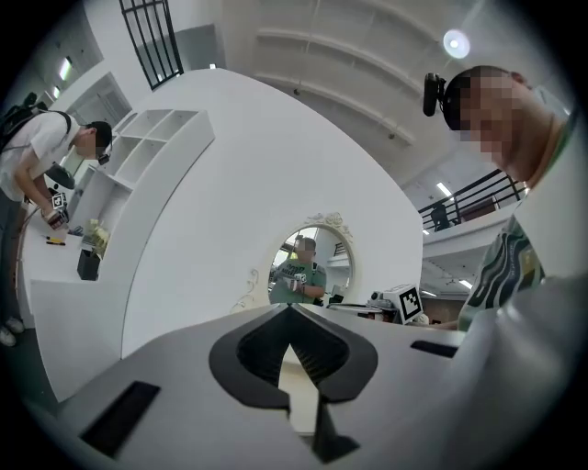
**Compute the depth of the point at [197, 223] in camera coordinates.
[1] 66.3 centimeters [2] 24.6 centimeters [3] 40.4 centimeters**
[1]

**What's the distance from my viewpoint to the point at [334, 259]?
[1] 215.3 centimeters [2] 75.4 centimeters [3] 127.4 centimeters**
[2]

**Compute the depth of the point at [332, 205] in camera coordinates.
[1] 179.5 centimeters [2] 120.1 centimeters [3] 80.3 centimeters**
[3]

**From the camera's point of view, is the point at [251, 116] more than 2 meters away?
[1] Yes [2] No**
[2]

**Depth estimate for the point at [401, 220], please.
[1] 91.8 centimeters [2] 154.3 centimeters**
[1]

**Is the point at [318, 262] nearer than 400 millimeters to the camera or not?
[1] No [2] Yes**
[1]

